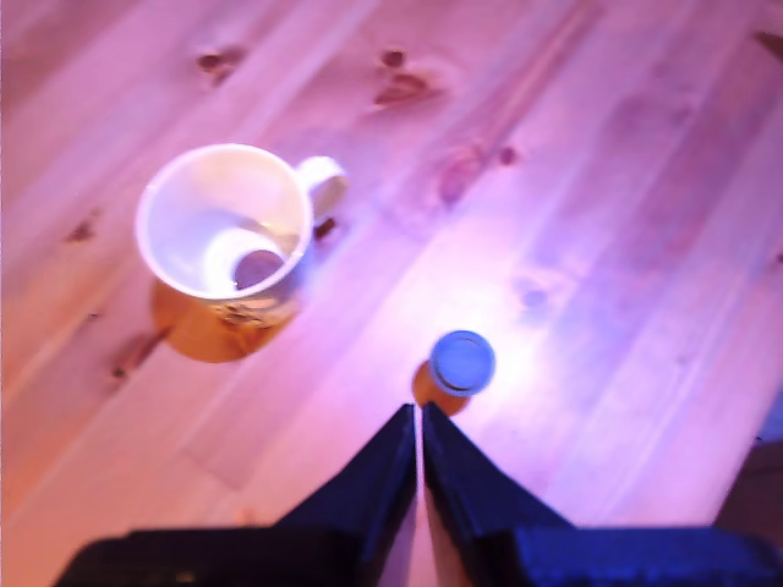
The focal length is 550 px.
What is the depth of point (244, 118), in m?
0.379
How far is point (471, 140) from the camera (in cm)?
38.0
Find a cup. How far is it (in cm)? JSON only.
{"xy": [226, 217], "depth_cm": 33.3}
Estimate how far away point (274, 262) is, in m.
0.306
